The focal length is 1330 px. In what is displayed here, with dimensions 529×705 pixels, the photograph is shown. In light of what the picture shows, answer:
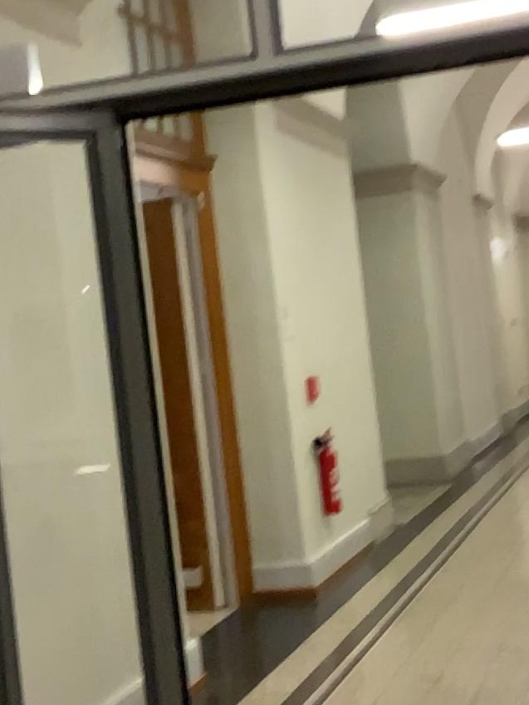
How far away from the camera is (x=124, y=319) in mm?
3227

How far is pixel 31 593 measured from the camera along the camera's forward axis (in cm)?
460

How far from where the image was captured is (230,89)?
10.1 feet

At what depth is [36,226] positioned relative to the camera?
4.04 metres

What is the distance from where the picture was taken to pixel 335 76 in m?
3.17

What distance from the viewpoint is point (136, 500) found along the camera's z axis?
10.7ft

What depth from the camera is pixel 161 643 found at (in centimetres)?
326

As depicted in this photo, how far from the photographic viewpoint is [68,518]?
15.7 feet
